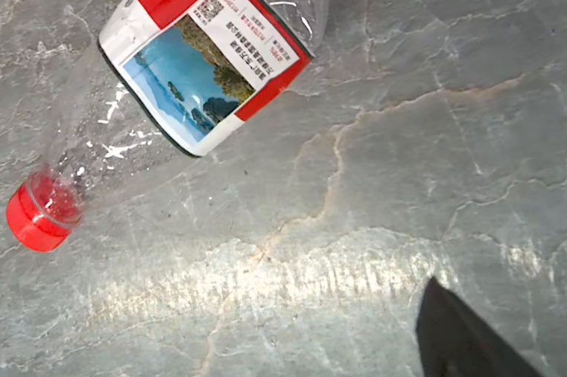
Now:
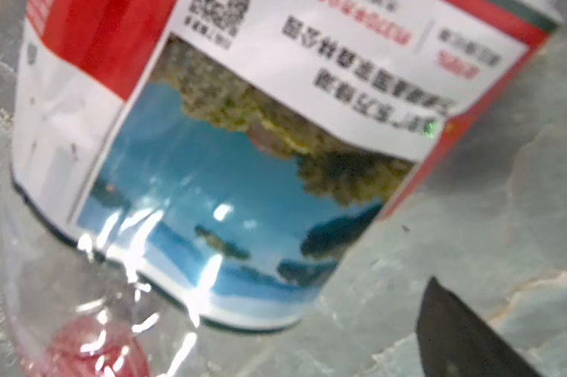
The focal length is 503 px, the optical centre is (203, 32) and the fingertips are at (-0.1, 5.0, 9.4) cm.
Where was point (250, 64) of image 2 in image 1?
[211, 31]
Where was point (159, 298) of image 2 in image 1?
[139, 109]
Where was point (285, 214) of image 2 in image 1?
[203, 88]
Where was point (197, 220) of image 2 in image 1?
[170, 79]
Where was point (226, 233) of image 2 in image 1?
[179, 87]
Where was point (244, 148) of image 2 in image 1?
[198, 57]
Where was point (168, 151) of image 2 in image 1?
[170, 50]
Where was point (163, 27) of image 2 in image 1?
[184, 11]
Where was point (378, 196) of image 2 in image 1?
[237, 97]
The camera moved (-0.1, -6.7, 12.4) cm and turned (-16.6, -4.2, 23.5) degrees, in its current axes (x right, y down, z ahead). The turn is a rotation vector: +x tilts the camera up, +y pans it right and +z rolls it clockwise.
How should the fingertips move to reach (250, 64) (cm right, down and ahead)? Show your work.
Same point in image 1: (211, 31)
Lens distortion: small
With the camera's turn undone = (211, 31) rotated by (16.6, 4.2, -23.5) degrees = (217, -126)
Parallax in y = -126 - 64 = -190 px
Pixels from centre = -126 - 32 = -158 px
Depth = (focal length × move down - pixels from centre × move ahead) / parallax = (503 × (-6.7) - (-158) × 12.4) / (-190) = (-3370.1 - (-1959.2)) / (-190) = -1410.9 / (-190) = 7.4 cm
Right of the camera = (x - centre x) × depth / focal length = (250 - 203) × 7.4 / 503 = 0.7 cm
Down from the camera = (y - centre y) × depth / focal length = (64 - 32) × 7.4 / 503 = 0.5 cm
Offset = (right, down, depth) - fingertips = (0.7, 0.5, 7.4) - (-0.1, 5.0, 9.4) = (0.8, -4.5, -2.0) cm
If I closed now, would that point be between the fingertips? no
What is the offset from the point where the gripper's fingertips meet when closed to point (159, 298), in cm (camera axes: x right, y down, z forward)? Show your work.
Same point in image 1: (139, 109)
Lens distortion: small
With the camera's turn undone = (139, 109) rotated by (16.6, 4.2, -23.5) degrees = (182, -22)
Parallax in y = -22 - 298 = -320 px
Pixels from centre = -22 - 32 = -54 px
Depth = (focal length × move down - pixels from centre × move ahead) / parallax = (503 × (-6.7) - (-54) × 12.4) / (-320) = (-3370.1 - (-669.6)) / (-320) = -2700.5 / (-320) = 8.4 cm
Right of the camera ≈ -0.7 cm
Down from the camera ≈ 4.2 cm
Offset = (right, down, depth) - fingertips = (-0.7, 4.2, 8.4) - (-0.1, 5.0, 9.4) = (-0.6, -0.8, -1.0) cm
If I closed now, would that point be between the fingertips? maybe
